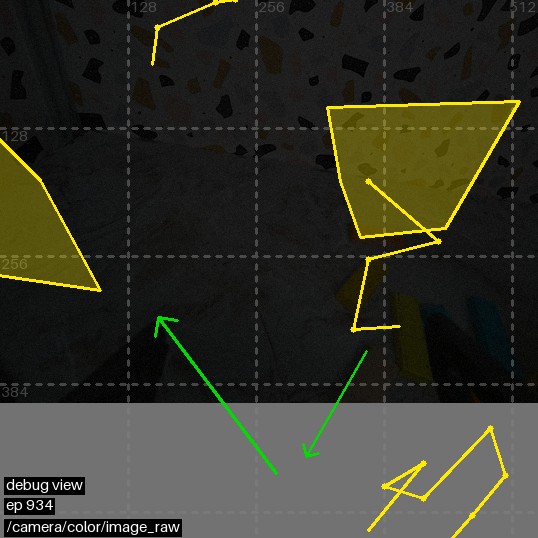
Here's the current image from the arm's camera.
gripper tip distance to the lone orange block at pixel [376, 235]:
0.328 m
